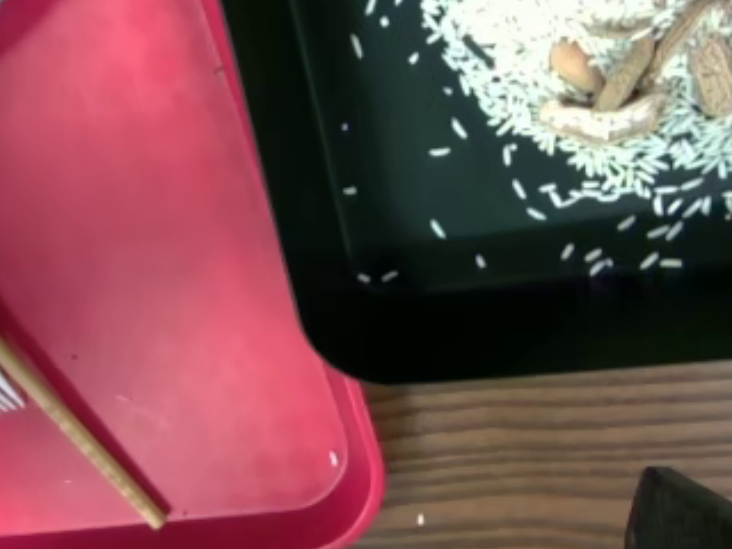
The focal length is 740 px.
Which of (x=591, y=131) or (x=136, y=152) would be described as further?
(x=136, y=152)

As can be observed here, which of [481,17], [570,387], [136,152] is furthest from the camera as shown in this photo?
[570,387]

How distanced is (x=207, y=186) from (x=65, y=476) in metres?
0.156

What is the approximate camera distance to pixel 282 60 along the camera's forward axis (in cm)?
21.3

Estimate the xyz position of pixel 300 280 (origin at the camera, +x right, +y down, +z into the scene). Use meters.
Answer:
(-0.020, 0.001, 0.220)

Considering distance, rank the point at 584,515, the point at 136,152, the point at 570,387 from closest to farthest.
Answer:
the point at 136,152 → the point at 570,387 → the point at 584,515

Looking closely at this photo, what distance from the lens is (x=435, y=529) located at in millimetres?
303

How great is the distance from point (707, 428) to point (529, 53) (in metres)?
0.143

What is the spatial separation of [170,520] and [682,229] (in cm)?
23.0

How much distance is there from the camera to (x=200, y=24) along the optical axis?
0.741ft

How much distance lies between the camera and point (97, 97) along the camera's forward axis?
24.0cm

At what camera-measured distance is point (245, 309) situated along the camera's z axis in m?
0.268

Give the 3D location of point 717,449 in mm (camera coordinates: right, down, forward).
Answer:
(117, 59, 271)

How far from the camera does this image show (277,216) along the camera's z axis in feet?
0.685

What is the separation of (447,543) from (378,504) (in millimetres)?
43

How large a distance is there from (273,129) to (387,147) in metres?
0.044

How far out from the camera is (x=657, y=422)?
270 mm

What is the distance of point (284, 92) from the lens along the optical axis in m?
0.214

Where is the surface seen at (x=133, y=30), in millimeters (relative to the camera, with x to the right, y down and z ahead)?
(-75, -79, 229)

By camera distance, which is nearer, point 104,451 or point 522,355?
point 522,355

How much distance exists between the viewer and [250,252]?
258mm

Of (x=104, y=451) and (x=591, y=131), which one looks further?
(x=104, y=451)
